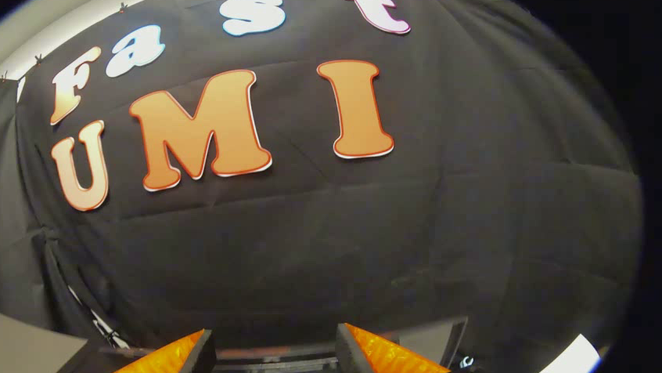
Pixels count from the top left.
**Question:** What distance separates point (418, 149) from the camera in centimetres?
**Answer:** 70.9 cm.

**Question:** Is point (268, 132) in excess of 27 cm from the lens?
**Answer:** Yes.

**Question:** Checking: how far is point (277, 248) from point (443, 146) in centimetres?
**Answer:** 61.0 cm.

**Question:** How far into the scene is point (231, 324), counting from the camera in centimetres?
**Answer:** 68.3 cm.

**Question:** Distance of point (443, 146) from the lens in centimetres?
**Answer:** 71.9 cm.

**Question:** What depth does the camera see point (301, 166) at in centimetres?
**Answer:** 66.5 cm.

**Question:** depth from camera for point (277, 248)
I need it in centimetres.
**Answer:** 67.3 cm.

